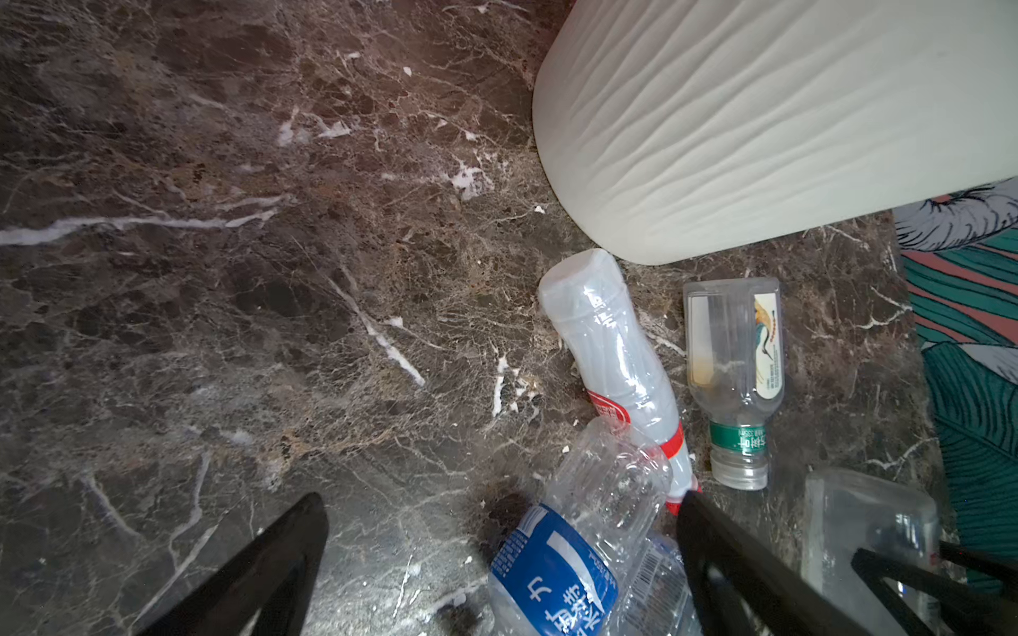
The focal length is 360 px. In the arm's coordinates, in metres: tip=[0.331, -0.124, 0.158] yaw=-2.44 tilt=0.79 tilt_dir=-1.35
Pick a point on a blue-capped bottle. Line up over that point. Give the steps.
Blue-capped bottle: pixel (567, 562)
Where the gripper would land: (403, 444)
Error right in the picture: about 0.078 m
Error up in the picture: about -0.054 m
Picture right, in the arm's axes = (cos(yaw), sin(yaw)) = (cos(-2.44), sin(-2.44)) = (-0.764, -0.645)
Picture up, in the arm's axes = (-sin(yaw), cos(yaw)) = (0.645, -0.764)
Move = error right * picture right + error up * picture up = 0.078 * (-0.764, -0.645) + (-0.054) * (0.645, -0.764) = (-0.094, -0.009) m
Target = tip + move = (0.331, -0.124) + (-0.094, -0.009) = (0.237, -0.133) m
Length of the move = sqrt((-0.094)^2 + (-0.009)^2) = 0.094 m
Lined up already (within 0.02 m)? 0.094 >= 0.02, so no
